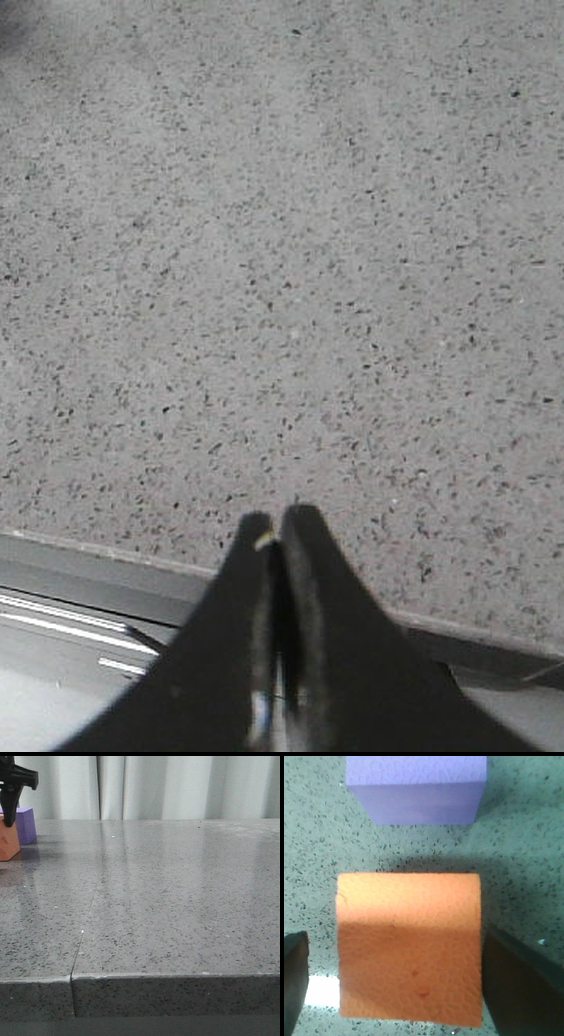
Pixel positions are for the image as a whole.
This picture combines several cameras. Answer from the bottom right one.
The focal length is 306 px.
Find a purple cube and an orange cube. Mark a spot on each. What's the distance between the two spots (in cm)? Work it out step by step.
Purple cube: at (414, 781), depth ≈ 13.1 cm
Orange cube: at (409, 944), depth ≈ 12.3 cm
Offset in the image plane ≈ 6.8 cm
Depth offset = 13.1 - 12.3 = 0.8 cm
Distance = √(offset in the image plane² + depth offset²) = √(6.8² + 0.8²) = 6.8 cm
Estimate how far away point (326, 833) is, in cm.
20.1
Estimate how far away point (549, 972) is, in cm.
7.9
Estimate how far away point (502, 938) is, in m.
0.102
